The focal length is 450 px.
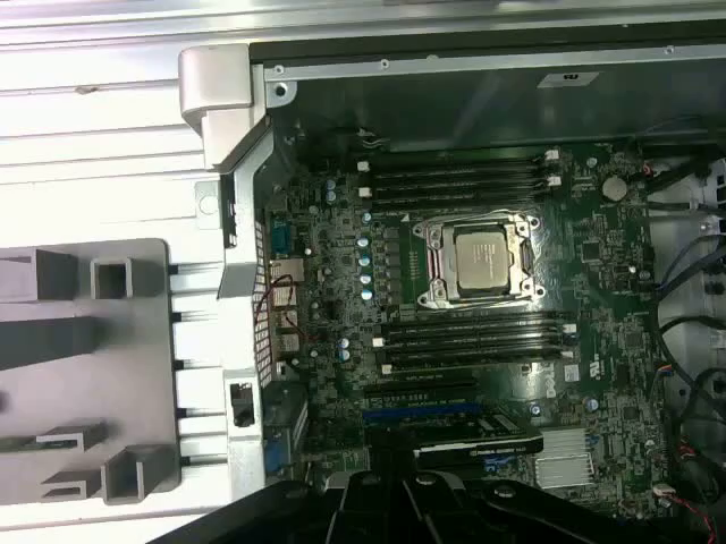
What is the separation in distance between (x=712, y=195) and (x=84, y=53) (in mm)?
541

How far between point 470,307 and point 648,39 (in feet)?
0.674

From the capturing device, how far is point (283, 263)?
0.327 meters

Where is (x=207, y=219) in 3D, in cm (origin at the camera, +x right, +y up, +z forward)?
(-7.6, 2.9, 22.2)

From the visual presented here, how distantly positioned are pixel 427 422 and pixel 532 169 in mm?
215

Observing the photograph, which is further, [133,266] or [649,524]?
[649,524]

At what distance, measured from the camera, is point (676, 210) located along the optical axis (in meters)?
0.374

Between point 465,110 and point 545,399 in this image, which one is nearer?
point 465,110

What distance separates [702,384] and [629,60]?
0.279m

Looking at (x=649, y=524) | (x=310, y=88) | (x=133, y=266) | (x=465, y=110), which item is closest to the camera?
(x=310, y=88)

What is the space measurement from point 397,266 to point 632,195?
202 millimetres

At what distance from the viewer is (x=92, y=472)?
35.2 centimetres

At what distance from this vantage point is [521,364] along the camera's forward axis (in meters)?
0.357

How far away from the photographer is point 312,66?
211 mm

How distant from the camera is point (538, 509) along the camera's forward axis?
0.104 metres

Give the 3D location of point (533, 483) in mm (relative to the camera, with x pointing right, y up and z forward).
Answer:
(137, -163, 355)

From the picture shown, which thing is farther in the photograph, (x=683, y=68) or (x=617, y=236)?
(x=617, y=236)

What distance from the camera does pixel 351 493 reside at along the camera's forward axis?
11.1cm

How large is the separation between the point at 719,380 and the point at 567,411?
0.407ft

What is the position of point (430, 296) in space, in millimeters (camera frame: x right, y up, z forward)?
(55, -14, 356)

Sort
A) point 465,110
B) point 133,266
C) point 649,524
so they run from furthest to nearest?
point 649,524
point 133,266
point 465,110

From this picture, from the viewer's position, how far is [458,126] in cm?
31.5

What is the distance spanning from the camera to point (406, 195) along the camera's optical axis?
0.360 m
